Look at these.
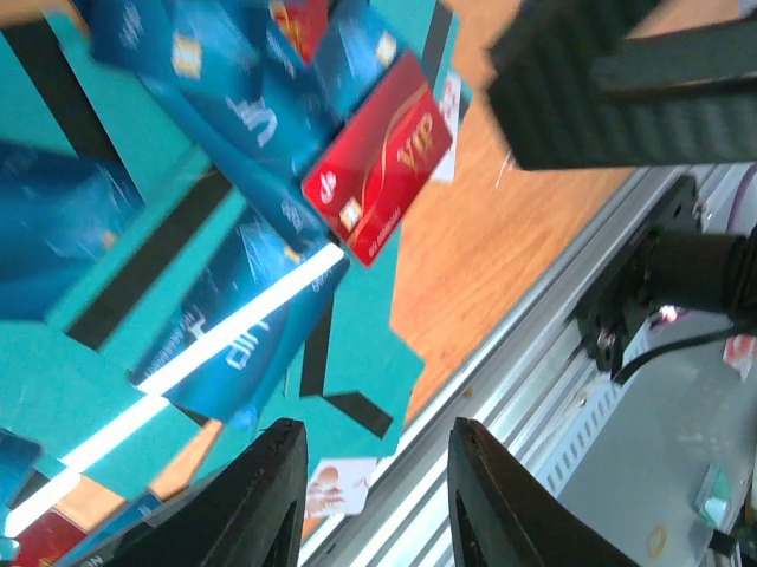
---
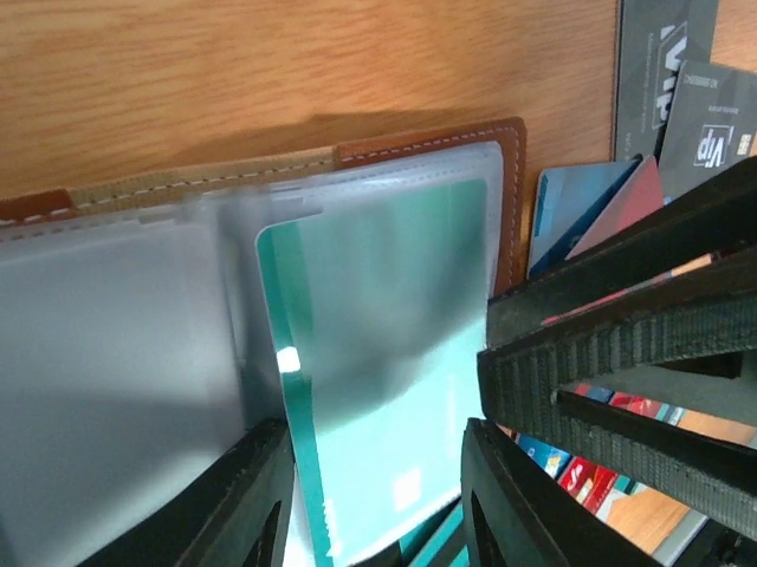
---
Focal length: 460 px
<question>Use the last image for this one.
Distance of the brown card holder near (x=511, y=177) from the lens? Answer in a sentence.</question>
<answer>The estimated depth of the brown card holder near (x=511, y=177) from the camera is 4.7 inches.</answer>
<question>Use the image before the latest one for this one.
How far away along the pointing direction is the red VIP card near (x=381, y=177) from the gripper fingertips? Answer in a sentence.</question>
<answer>Along the tool axis, the red VIP card near (x=381, y=177) sits beyond the tool tip by 5.4 inches.</answer>
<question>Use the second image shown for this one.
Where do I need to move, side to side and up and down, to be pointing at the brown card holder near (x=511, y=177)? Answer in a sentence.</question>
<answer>Depth aside, aligning with the brown card holder near (x=511, y=177) needs a move of 1.3 inches right and 1.7 inches up.</answer>
